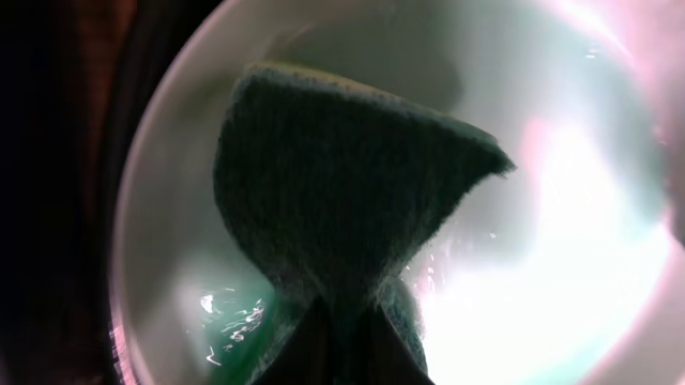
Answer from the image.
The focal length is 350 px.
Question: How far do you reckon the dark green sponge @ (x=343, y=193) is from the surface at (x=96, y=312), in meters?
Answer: About 0.085 meters apart.

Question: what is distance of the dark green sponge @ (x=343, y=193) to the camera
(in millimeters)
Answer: 90 millimeters or so.

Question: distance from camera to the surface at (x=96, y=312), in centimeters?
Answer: Roughly 10.5 centimeters.

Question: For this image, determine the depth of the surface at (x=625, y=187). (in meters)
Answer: Estimated at 0.116 meters.

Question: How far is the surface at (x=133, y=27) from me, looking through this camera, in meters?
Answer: I'd estimate 0.091 meters.

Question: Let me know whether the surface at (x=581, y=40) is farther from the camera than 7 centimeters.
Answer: yes

